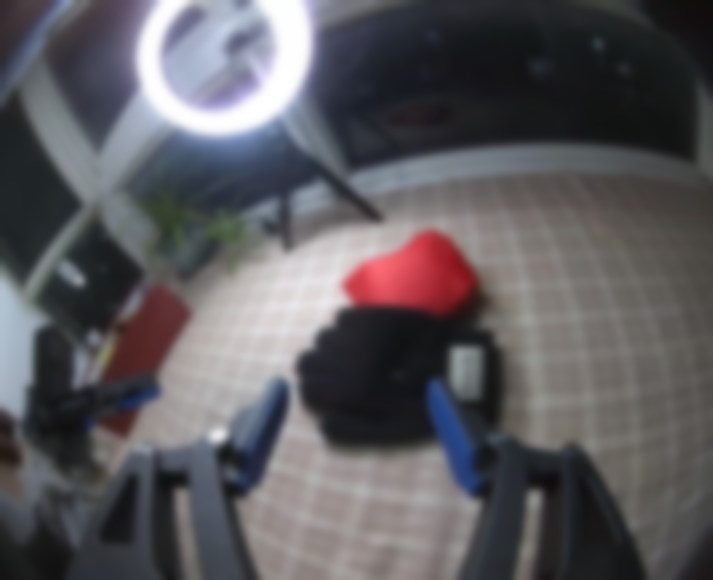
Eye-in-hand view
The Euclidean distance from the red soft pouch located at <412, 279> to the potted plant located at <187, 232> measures 54.1 centimetres.
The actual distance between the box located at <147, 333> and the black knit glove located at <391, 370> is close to 44.7 centimetres.
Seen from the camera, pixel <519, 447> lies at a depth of 6.6 centimetres.
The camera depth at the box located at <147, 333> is 39.4 centimetres.
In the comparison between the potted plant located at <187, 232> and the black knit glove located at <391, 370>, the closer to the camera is the black knit glove.
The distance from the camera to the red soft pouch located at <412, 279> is 24.8 centimetres.
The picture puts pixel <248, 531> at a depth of 19.2 centimetres.
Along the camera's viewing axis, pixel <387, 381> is 21.8 centimetres out.
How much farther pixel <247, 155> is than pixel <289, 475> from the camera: 25.9 centimetres.
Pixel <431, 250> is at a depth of 25.7 centimetres.
